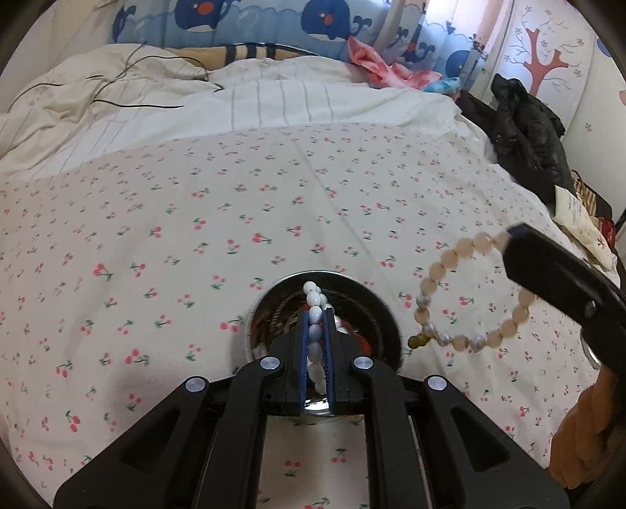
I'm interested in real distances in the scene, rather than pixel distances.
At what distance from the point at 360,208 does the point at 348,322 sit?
0.155 meters

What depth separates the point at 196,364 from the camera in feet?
0.461

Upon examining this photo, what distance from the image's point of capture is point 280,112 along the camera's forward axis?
43.9cm

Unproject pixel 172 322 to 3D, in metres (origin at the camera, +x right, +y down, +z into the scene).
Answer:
(-0.103, 0.050, 0.153)

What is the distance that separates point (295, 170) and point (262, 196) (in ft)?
0.221

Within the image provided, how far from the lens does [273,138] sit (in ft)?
1.124

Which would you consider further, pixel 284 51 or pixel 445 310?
pixel 284 51

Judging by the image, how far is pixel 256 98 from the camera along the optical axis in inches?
16.69

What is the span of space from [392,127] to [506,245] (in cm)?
52.1

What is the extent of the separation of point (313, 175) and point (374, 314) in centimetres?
20.5

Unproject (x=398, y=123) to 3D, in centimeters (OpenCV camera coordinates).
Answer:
(21.7, -32.5, 50.7)

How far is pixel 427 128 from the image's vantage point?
0.578 meters

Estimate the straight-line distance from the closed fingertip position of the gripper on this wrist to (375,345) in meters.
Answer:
0.057

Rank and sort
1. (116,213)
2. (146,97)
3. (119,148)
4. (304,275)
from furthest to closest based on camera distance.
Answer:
(146,97)
(119,148)
(116,213)
(304,275)

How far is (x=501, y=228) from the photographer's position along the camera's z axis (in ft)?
1.026

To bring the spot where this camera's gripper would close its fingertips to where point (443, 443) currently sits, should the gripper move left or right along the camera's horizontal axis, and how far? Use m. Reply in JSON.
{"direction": "right", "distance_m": 0.035}

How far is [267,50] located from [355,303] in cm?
91.9

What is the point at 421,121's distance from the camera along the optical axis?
0.566 meters

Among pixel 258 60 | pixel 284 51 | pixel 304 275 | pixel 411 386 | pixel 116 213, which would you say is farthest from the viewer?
pixel 284 51

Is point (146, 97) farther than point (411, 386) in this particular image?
Yes

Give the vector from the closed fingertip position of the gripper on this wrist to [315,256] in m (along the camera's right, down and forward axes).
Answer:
(0.004, -0.034, 0.096)

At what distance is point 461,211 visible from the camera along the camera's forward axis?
32.1 centimetres

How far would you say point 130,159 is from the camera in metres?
0.265

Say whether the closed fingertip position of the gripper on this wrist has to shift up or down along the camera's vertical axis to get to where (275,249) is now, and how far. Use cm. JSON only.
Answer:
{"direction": "up", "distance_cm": 4.0}

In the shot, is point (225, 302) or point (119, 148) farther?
point (119, 148)

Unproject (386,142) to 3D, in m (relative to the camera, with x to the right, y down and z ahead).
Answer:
(0.140, -0.210, 0.400)

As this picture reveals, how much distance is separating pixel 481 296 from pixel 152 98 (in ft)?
2.359
